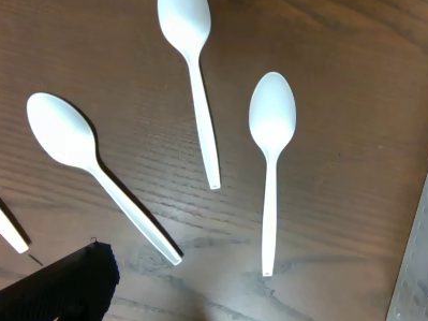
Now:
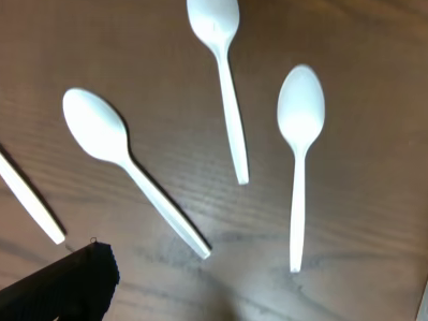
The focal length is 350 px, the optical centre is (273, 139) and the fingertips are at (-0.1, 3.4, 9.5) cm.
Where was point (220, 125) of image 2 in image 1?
[191, 129]
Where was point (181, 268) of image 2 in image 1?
[152, 276]
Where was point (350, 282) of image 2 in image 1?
[321, 286]
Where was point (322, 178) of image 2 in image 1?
[293, 182]
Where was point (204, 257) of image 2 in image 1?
[175, 263]
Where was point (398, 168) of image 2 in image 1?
[367, 172]
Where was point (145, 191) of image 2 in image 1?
[114, 197]
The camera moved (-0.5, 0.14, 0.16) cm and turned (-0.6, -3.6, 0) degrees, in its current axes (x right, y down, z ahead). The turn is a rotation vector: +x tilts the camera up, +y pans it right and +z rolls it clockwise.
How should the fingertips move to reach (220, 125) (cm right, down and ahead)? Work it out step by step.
Match in image 1: (191, 129)
Lens distortion: small
Without the rotation = (191, 129) rotated by (0.6, 3.6, 0) degrees = (214, 125)
Disparity in x = 214 - 220 = -6 px, too small to triangulate
Depth by eye ≈ 27.5 cm
Right of the camera = (x - centre x) * depth / focal length = (220 - 273) * 27.5 / 350 = -4.2 cm
Down from the camera = (y - centre y) * depth / focal length = (125 - 139) * 27.5 / 350 = -1.1 cm
Offset = (right, down, depth) - fingertips = (-4.2, -1.1, 27.5) - (-0.1, 3.4, 9.5) = (-4.1, -4.5, 18.0) cm
Would closing now pinch that exact spot? no
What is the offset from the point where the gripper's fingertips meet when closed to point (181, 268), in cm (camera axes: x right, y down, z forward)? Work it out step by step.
Match in image 1: (152, 276)
Lens distortion: small
Without the rotation = (152, 276) rotated by (0.6, 3.6, 0) degrees = (177, 269)
Disparity in x = 177 - 181 = -4 px, too small to triangulate
Depth by eye ≈ 29.1 cm
Right of the camera = (x - centre x) * depth / focal length = (181 - 273) * 29.1 / 350 = -7.6 cm
Down from the camera = (y - centre y) * depth / focal length = (268 - 139) * 29.1 / 350 = 10.7 cm
Offset = (right, down, depth) - fingertips = (-7.6, 10.7, 29.1) - (-0.1, 3.4, 9.5) = (-7.5, 7.3, 19.6) cm
Would closing now pinch that exact spot? no
